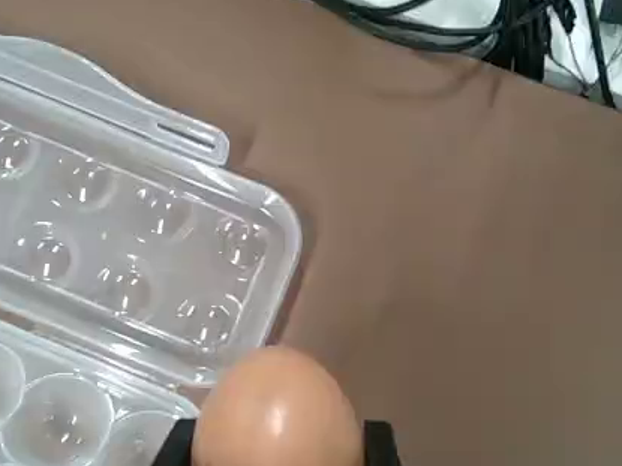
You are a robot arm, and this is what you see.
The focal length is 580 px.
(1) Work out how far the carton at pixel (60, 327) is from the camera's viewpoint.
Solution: 30.4 cm
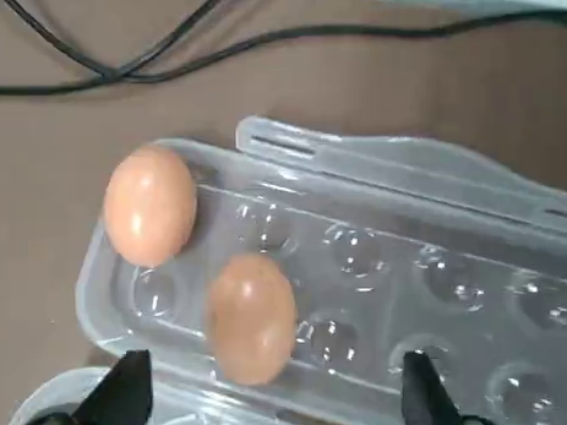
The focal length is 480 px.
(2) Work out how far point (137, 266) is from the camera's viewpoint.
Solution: 24.7 cm
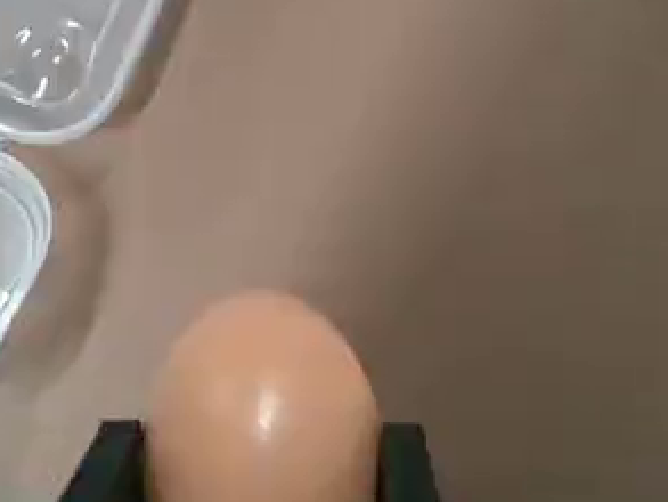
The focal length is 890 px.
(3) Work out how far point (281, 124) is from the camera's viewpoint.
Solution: 34.5 cm
